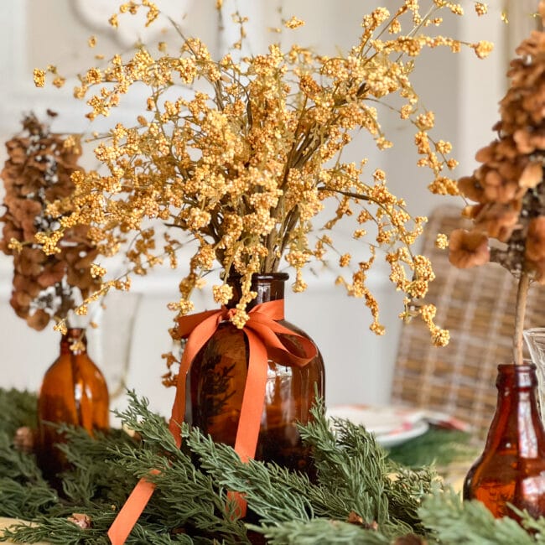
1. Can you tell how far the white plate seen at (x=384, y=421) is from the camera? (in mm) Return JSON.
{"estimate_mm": 1920}
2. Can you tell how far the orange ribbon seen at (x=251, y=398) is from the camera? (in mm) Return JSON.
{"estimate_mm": 1176}
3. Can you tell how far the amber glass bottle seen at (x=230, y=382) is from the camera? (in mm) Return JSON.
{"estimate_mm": 1204}
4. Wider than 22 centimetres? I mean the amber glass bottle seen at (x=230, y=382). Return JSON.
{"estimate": false}
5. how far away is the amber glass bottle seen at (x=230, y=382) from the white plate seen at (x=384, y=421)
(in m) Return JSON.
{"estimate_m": 0.758}
